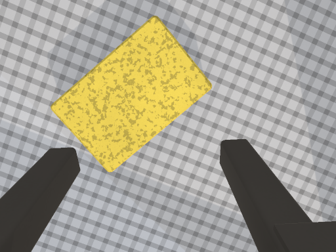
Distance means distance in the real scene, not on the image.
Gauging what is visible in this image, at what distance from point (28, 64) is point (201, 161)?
180 mm

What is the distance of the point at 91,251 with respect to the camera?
8.49 inches

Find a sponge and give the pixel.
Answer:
(132, 94)

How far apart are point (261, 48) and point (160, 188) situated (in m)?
0.160

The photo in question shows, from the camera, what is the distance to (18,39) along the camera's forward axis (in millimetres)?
192

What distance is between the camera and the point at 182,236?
0.216 meters

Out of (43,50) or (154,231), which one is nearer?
(43,50)

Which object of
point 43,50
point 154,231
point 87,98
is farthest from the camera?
point 154,231

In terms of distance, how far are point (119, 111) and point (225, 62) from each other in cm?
10.5

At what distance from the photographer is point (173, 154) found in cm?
20.7

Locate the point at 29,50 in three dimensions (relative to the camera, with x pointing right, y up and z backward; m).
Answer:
(-0.123, 0.066, -0.193)

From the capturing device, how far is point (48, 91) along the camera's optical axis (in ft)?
0.648

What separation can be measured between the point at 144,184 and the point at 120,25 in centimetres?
14.8

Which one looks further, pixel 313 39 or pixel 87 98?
pixel 313 39

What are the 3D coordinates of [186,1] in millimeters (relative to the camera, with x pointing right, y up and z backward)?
(16, 110, -192)

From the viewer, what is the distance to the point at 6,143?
0.662ft

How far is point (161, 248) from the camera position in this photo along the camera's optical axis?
21.7cm

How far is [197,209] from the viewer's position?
214mm
